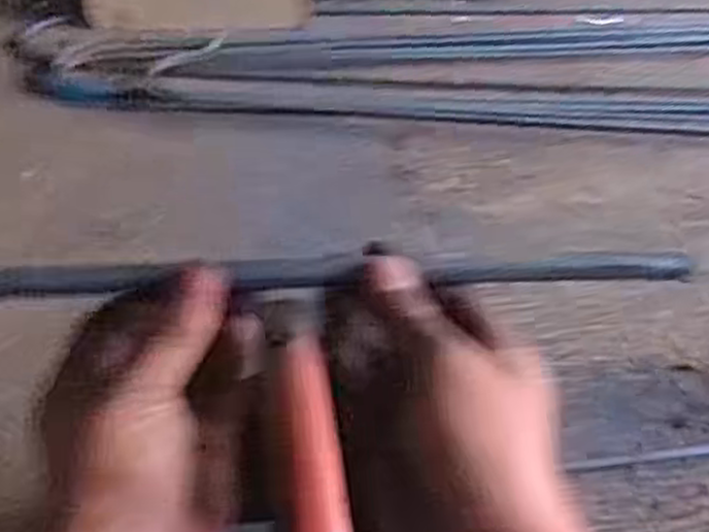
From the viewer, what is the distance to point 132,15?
6.455ft

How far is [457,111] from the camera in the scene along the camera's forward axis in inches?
78.85

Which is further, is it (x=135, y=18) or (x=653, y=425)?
(x=135, y=18)

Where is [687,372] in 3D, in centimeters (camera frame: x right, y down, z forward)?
(45.8, 14.7, 109.7)

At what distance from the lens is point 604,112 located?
1.985 m

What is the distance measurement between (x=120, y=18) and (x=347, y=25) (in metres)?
0.587

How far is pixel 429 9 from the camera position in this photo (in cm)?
217.0

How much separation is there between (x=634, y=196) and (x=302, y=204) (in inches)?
39.91

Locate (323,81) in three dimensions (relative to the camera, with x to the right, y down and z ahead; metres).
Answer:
(-0.078, -0.458, 1.983)

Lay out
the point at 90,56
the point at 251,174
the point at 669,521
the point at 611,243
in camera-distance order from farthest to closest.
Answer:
the point at 251,174
the point at 90,56
the point at 611,243
the point at 669,521

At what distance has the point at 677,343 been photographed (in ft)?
3.763

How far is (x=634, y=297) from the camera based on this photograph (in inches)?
45.96

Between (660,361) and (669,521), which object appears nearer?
(669,521)

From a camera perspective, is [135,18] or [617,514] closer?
[617,514]

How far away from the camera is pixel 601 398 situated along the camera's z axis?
1047 mm

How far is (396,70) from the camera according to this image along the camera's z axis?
6.494 feet

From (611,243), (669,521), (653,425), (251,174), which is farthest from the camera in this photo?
(251,174)

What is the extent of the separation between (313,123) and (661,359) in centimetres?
116.8

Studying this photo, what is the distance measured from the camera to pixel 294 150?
80.58 inches

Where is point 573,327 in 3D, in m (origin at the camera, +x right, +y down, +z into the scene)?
(0.320, 0.090, 1.167)

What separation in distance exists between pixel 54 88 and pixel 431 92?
90.0cm

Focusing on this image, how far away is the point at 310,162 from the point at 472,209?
2.516 feet

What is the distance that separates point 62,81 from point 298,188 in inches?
24.48
